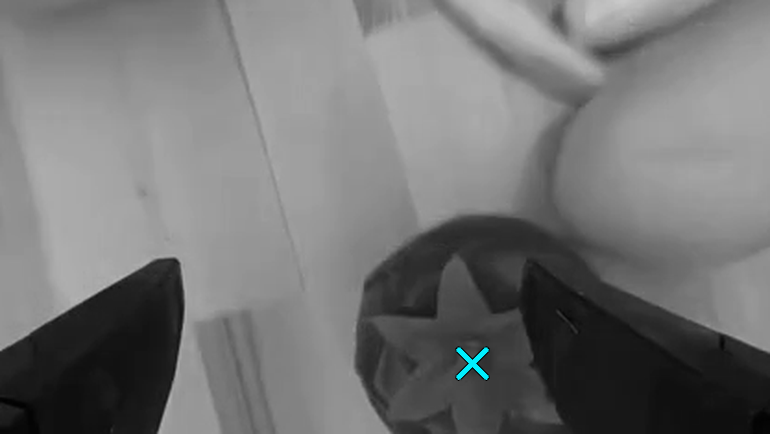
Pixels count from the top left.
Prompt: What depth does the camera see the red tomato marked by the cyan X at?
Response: ~5 inches

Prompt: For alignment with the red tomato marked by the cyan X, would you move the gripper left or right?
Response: right

